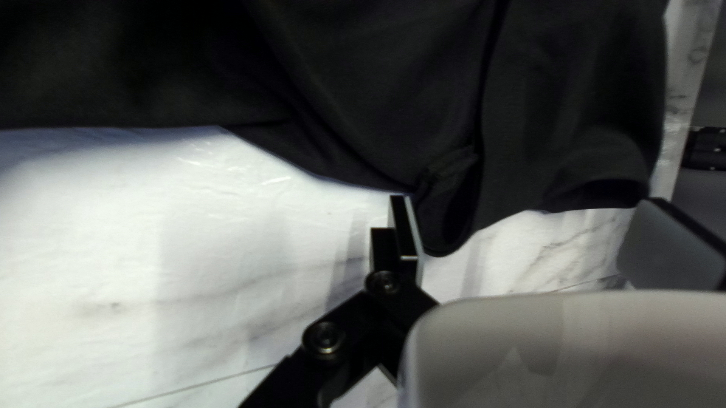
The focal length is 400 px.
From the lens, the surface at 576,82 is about 21.5 cm away.
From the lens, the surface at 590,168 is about 25.9 cm away.
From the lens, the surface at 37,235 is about 12.3 cm away.
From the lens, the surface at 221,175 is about 15.3 cm away.
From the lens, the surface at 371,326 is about 10.0 cm away.
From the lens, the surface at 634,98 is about 24.1 cm away.
